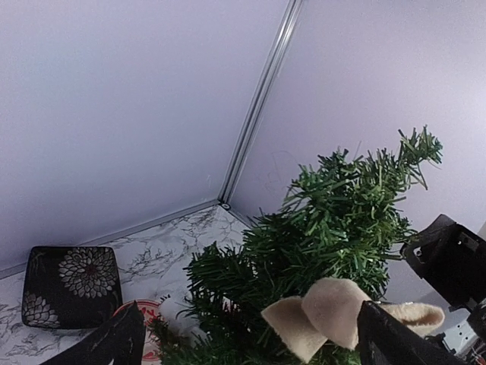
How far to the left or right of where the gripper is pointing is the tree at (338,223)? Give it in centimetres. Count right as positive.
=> 5.1
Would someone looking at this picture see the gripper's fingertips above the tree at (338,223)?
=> no
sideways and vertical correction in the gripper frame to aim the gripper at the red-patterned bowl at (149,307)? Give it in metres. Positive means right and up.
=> -0.172, -0.263
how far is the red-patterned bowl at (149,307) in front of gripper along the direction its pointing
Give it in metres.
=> 0.204
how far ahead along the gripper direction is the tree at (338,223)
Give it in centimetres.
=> 5.7
